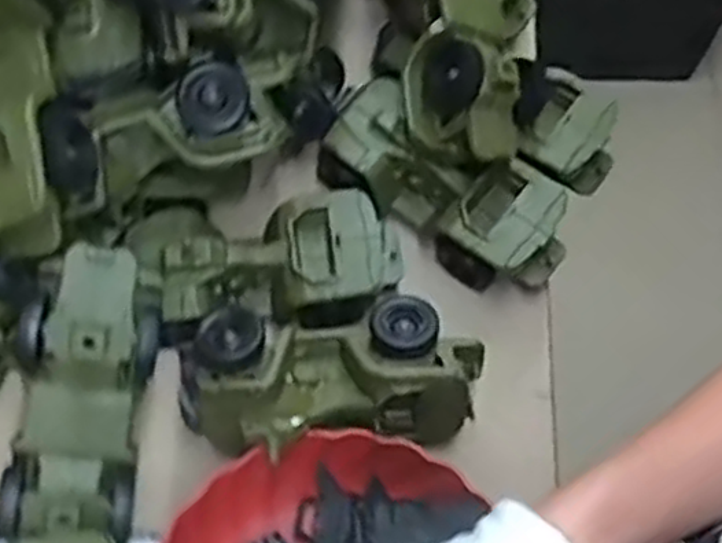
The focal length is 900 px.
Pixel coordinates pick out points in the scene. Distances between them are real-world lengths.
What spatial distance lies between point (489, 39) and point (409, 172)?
0.108 m

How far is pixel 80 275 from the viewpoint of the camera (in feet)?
1.750

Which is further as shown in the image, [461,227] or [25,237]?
[461,227]

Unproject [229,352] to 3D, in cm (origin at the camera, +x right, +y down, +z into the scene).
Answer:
(-8.3, 5.1, 57.3)

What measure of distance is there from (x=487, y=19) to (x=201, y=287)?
26.9 cm

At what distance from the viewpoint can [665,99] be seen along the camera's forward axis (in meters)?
1.538

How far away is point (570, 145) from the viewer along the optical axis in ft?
2.132

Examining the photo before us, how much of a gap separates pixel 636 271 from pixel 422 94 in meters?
1.196

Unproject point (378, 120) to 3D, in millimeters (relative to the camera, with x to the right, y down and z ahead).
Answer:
(12, -106, 635)

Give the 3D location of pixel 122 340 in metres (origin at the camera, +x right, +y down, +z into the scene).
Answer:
(-0.143, 0.041, 0.542)

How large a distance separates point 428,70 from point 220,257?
18.5 centimetres

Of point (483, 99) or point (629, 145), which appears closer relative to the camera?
point (483, 99)

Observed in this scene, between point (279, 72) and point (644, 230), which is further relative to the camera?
point (644, 230)

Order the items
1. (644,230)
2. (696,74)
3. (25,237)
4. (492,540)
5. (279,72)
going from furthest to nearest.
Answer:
1. (644,230)
2. (696,74)
3. (279,72)
4. (25,237)
5. (492,540)

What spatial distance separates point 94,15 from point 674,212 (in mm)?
1281

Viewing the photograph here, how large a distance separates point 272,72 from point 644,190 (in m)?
1.191

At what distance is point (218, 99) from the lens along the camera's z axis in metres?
0.559

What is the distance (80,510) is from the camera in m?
0.552

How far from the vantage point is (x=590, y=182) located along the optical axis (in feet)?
2.184

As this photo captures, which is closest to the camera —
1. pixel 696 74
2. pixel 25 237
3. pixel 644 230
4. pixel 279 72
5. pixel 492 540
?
pixel 492 540

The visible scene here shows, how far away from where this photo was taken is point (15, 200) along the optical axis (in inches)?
18.94

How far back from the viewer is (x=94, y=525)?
1.818 ft

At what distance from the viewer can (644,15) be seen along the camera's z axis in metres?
1.337
